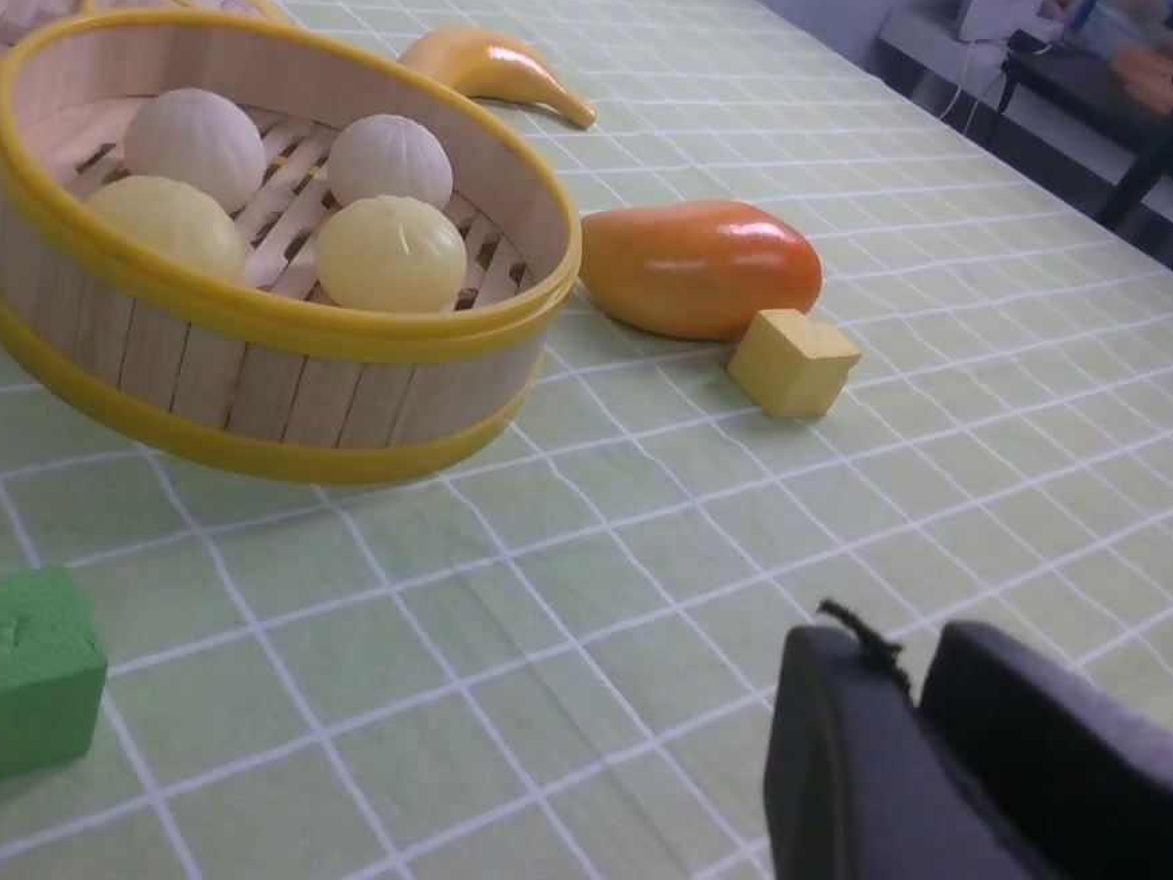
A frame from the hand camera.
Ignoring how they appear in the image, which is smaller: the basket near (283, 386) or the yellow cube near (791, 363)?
The yellow cube.
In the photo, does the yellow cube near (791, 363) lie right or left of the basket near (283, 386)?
Right.
